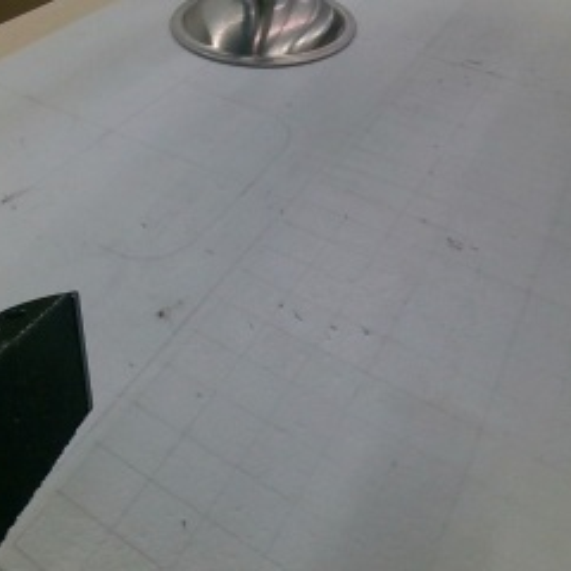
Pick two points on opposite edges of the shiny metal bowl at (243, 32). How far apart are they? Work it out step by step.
Physical span ≈ 14.0 cm
Opposite edges: (174, 33), (353, 33)
Span in pixels = 353 - 174 = 179 px
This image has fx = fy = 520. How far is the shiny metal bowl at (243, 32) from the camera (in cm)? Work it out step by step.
Depth = focal length · physical span / span in pixels = 520 · 14.0 / 179 = 40.7 cm
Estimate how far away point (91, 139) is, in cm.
31.2
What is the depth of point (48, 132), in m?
0.316
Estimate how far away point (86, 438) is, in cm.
19.0
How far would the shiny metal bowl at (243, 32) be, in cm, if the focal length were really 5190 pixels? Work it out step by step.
Depth = focal length · physical span / span in pixels = 5190 · 14.0 / 179 = 405.9 cm
